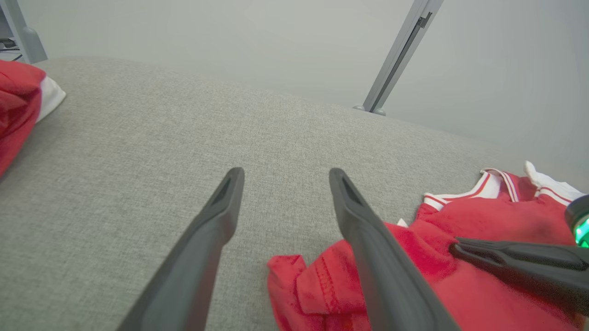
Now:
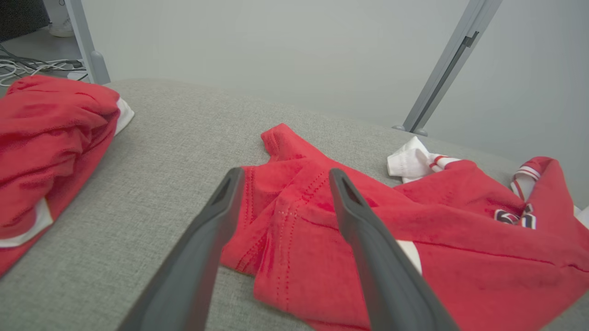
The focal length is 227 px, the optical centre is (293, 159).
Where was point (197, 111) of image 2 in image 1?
[139, 90]
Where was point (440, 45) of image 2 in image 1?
[397, 25]
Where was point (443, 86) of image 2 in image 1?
[400, 67]
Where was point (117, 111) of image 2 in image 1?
[37, 90]
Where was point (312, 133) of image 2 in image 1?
[266, 112]
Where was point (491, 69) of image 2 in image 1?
[444, 50]
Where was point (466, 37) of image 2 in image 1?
[421, 18]
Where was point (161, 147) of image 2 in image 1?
[95, 130]
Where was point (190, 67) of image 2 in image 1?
[139, 45]
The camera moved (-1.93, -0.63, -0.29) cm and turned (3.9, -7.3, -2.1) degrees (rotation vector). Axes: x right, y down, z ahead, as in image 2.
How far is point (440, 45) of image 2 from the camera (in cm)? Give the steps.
In image 1: (397, 25)
Lens distortion: small
With the camera's turn undone = (397, 25) rotated by (-3.9, 7.3, 2.1) degrees = (434, 41)
Disparity in x = 434 - 440 = -6 px, too small to triangulate
Depth by eye: about 51.1 cm
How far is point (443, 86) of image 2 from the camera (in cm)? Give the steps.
In image 1: (400, 67)
Lens distortion: small
With the camera's turn undone = (400, 67) rotated by (-3.9, 7.3, 2.1) degrees = (438, 83)
Disparity in x = 438 - 443 = -5 px, too small to triangulate
Depth by eye: about 57.4 cm
